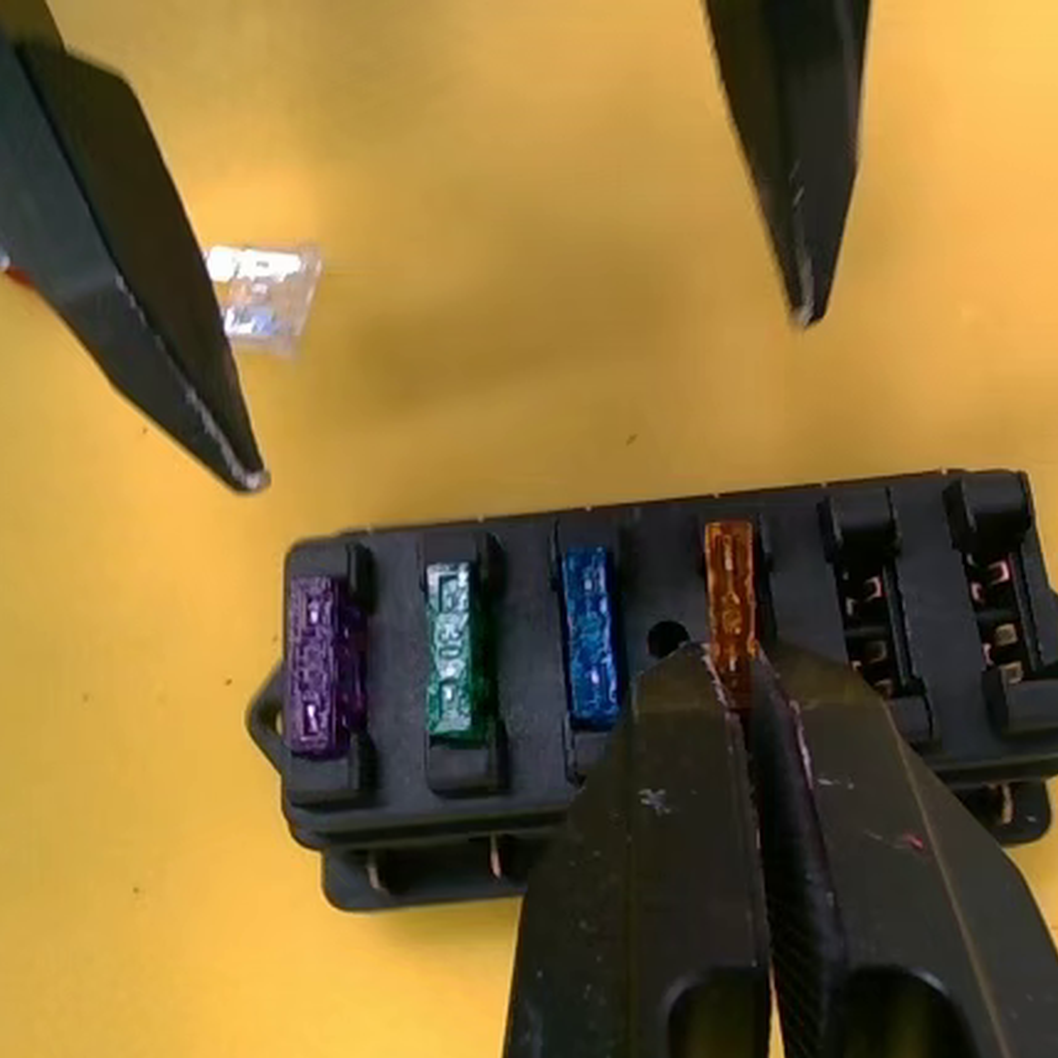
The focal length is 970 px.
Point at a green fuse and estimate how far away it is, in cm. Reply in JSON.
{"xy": [452, 654], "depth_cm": 11.5}
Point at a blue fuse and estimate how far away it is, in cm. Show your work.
Pixel: (585, 635)
Endpoints: (585, 545), (596, 730)
Size in the image = sqrt((596 - 585)**2 + (730 - 545)**2) = 185 px
True size ~ 2.3 cm
Distance from the camera = focal length * true size / size in the image = 970 * 2.3 / 185 = 12.1 cm
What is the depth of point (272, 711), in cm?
12.4
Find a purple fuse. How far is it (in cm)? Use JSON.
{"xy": [316, 664], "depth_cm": 11.5}
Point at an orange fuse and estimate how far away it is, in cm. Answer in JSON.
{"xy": [731, 578], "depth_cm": 11.1}
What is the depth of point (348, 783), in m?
0.113
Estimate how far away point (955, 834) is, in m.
0.067
